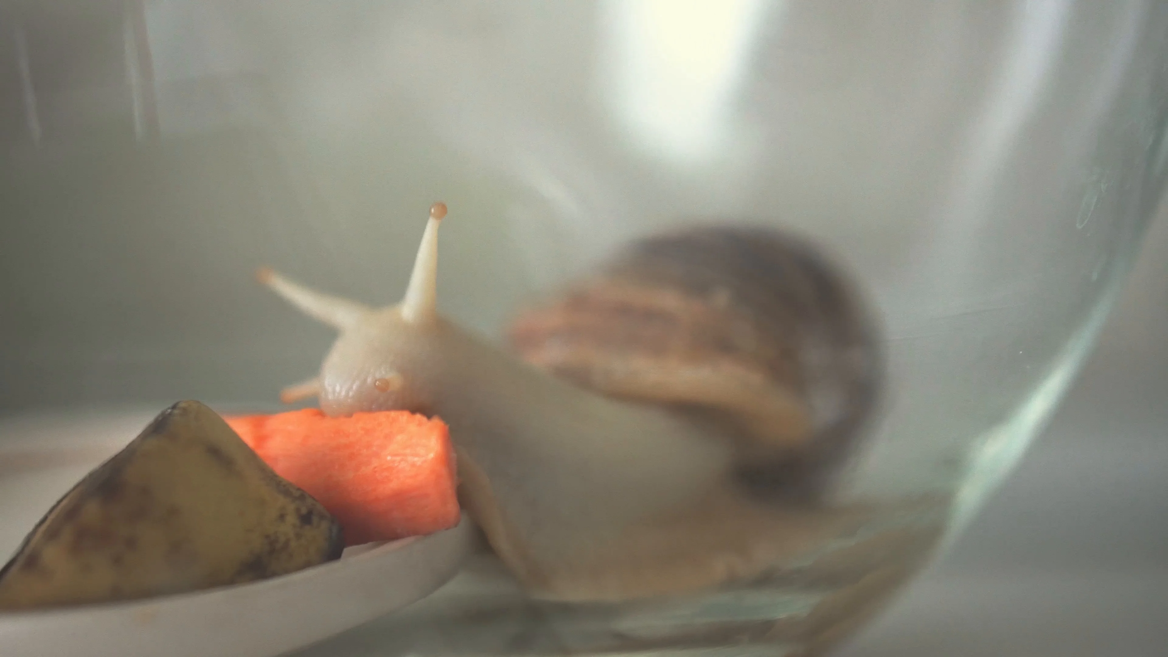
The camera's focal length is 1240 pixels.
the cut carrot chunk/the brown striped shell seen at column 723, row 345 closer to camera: the cut carrot chunk
